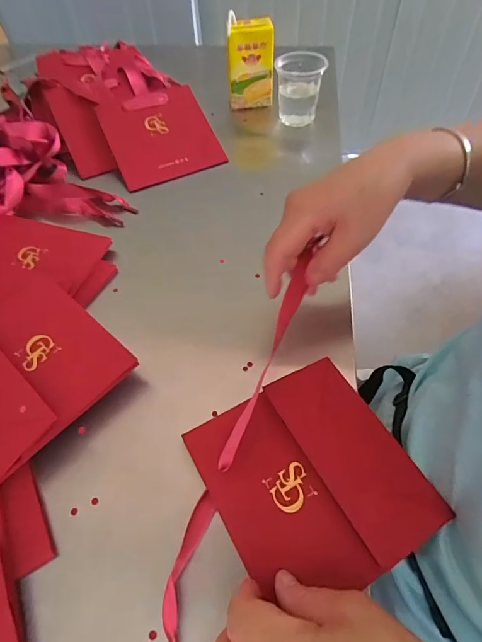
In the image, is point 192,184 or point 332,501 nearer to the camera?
point 332,501

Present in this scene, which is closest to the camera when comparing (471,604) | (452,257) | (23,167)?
(471,604)

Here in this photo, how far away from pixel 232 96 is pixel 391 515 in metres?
0.590

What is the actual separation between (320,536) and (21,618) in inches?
7.55

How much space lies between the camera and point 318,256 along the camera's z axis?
1.007 feet

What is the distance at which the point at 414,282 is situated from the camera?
1.335 m

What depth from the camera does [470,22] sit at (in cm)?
39.9

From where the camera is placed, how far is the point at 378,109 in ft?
1.496

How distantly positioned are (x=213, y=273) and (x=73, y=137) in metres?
0.269

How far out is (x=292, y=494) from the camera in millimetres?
278

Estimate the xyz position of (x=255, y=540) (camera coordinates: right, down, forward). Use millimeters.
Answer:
(9, 144, 263)

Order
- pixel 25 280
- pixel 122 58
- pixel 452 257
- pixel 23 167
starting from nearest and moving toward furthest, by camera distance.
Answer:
pixel 25 280 < pixel 23 167 < pixel 122 58 < pixel 452 257

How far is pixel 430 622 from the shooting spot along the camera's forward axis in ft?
0.954

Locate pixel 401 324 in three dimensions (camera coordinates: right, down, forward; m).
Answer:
(0.545, 0.011, 1.349)

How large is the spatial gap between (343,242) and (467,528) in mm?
202

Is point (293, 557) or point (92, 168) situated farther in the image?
point (92, 168)

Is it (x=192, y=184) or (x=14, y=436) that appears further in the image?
(x=192, y=184)

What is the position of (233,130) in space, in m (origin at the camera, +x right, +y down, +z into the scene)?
(-0.013, -0.314, 0.628)

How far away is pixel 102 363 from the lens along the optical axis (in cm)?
31.3

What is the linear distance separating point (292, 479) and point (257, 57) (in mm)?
562

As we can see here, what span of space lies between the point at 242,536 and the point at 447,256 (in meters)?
1.286

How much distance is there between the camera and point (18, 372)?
12.20 inches

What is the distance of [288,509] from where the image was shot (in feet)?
0.898
